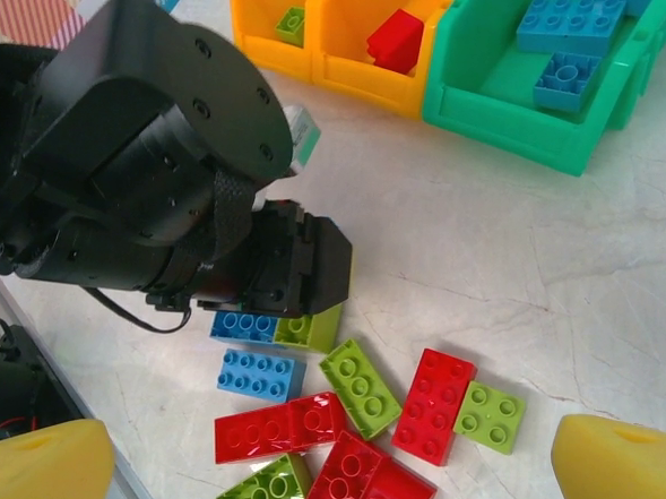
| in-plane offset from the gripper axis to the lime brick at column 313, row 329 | left: 0.4 inches, down: 3.8 inches |
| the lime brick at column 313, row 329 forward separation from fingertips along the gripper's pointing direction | 7.4 inches |
